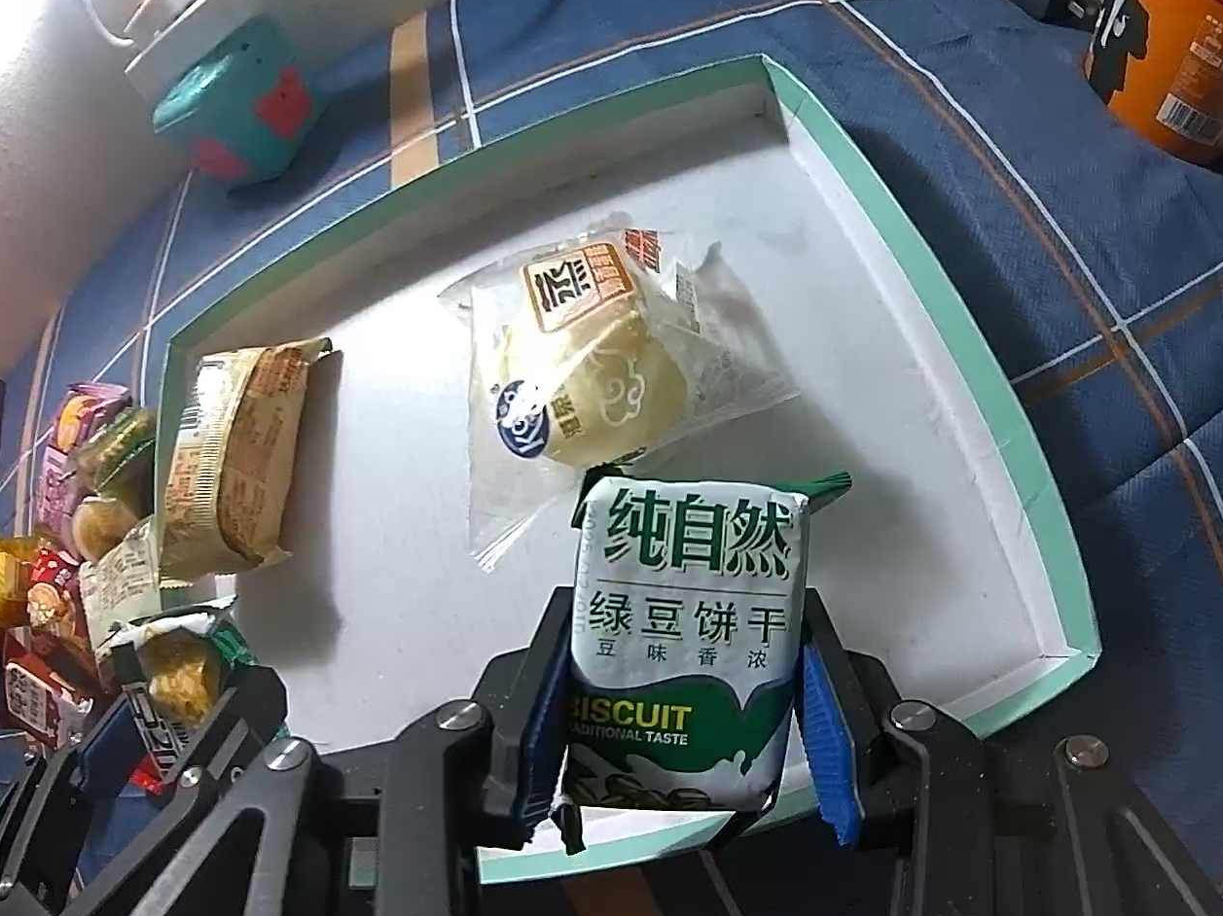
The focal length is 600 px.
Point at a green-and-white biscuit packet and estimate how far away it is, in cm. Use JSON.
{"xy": [692, 575], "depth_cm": 10.0}
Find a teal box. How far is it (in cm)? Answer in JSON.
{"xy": [242, 109], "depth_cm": 22.2}
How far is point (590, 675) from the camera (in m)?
0.10
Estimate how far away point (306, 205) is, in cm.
25.3
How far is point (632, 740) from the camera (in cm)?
9.2
